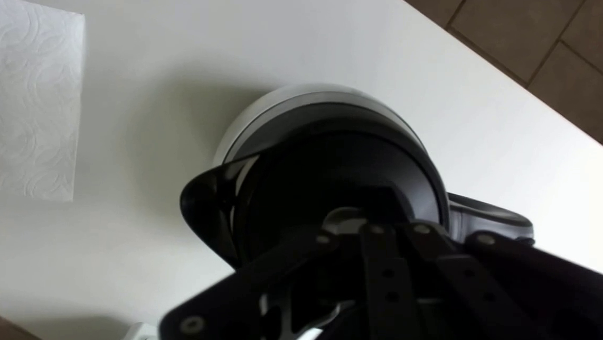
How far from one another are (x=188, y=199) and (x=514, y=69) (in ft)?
3.750

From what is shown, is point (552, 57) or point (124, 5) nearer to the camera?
point (124, 5)

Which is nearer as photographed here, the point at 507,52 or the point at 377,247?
the point at 377,247

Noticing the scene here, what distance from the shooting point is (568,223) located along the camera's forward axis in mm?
420

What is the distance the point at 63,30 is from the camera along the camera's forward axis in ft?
1.156

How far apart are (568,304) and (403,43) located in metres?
0.328

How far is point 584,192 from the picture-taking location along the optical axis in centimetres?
41.7

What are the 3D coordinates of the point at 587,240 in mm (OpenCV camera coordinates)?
(314, 78, 424)

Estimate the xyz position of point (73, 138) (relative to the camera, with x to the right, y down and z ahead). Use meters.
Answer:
(-0.218, -0.030, 0.371)

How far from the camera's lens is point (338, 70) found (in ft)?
1.256

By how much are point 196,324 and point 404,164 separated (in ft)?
0.407

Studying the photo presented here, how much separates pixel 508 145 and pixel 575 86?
36.11 inches

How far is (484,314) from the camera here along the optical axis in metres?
0.082

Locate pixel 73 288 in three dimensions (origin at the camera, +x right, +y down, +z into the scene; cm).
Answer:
(-23.1, 12.0, 39.3)

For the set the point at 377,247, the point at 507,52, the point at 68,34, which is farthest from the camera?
the point at 507,52

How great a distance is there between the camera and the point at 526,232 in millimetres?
219

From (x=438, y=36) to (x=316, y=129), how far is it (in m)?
0.271

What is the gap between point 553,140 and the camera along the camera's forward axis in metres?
0.407

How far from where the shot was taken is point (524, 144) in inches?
15.95

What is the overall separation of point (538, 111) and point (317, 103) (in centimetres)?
31.2

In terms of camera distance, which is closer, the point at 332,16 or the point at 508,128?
the point at 332,16

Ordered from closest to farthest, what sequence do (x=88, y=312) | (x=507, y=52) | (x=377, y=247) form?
(x=377, y=247)
(x=88, y=312)
(x=507, y=52)

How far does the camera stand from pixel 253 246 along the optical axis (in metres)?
0.177
